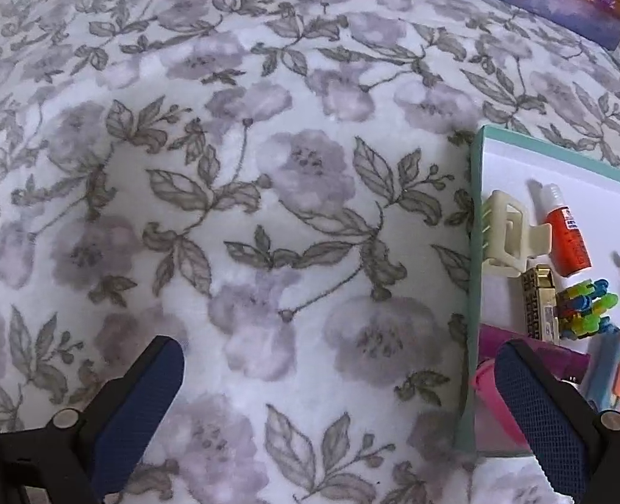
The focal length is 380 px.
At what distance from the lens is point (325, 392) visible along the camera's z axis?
0.689 feet

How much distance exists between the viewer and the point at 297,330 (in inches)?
8.76

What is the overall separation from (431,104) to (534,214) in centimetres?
12.5

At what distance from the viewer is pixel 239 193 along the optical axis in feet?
0.828

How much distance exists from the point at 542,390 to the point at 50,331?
27.4 cm

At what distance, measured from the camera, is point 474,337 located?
202 millimetres

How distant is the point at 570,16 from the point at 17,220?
2.205 feet

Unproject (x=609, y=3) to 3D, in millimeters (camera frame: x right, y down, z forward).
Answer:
(403, -332, 297)

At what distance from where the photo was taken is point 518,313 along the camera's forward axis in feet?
0.742

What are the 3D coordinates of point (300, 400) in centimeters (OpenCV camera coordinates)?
(-0.6, 8.7, 20.8)

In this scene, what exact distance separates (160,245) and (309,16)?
0.807 feet

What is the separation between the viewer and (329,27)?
30.6 cm

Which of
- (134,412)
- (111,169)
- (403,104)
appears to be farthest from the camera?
(403,104)

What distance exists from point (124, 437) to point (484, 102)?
339 millimetres

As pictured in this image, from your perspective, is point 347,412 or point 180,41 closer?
point 347,412

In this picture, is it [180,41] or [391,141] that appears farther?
[180,41]

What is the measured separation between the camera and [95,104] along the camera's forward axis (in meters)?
0.278

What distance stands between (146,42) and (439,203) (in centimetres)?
31.6

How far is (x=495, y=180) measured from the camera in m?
0.261

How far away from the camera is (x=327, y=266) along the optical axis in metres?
0.237

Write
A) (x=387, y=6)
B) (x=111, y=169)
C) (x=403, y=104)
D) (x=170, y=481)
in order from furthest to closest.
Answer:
(x=387, y=6) > (x=403, y=104) > (x=111, y=169) > (x=170, y=481)

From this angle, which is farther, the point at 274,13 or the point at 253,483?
the point at 274,13

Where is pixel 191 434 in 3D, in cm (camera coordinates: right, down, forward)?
(-7.2, 10.9, 19.7)
